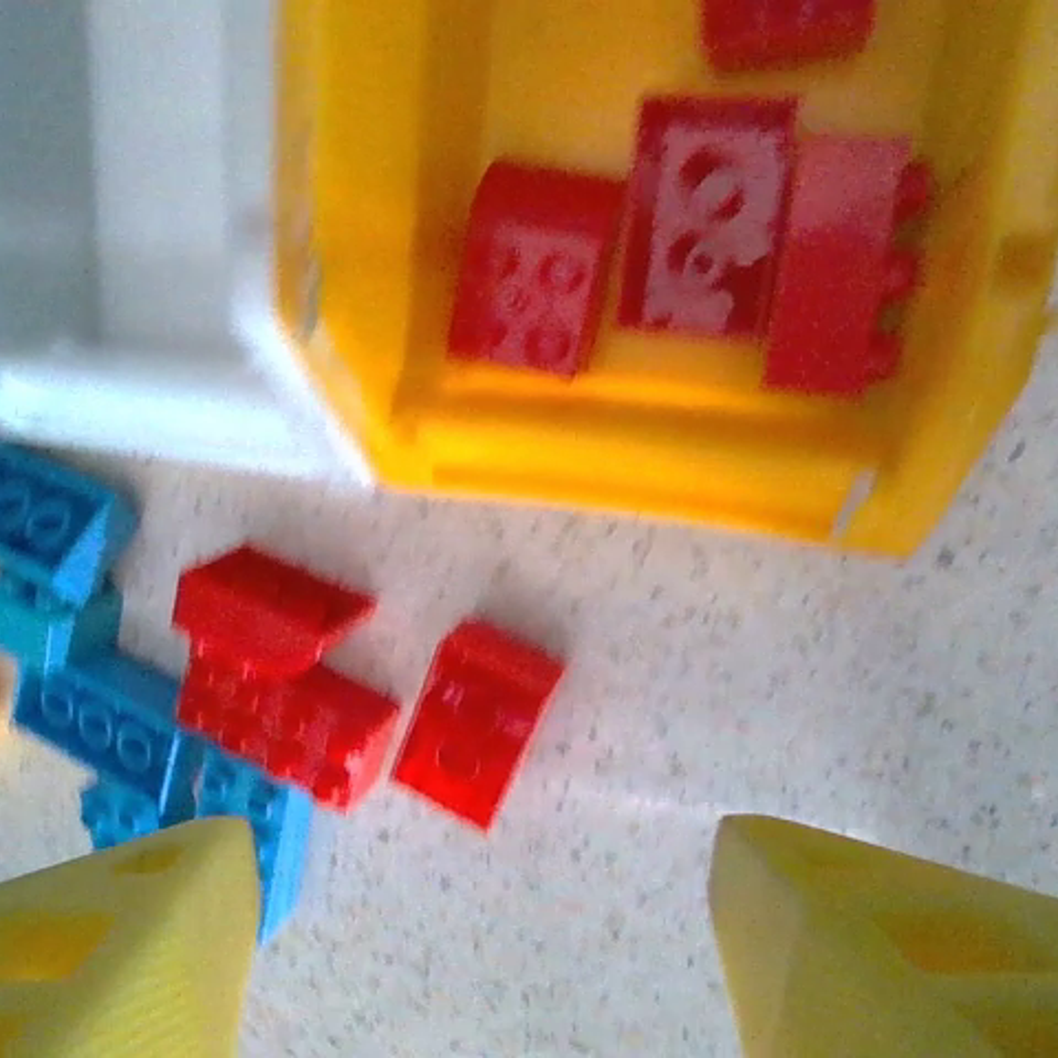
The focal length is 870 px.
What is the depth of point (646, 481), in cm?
18.3
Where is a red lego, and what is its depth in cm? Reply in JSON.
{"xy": [490, 684], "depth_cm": 22.5}
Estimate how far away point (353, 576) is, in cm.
25.6
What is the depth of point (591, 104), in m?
0.200
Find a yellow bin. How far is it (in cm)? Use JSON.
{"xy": [406, 93], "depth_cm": 17.0}
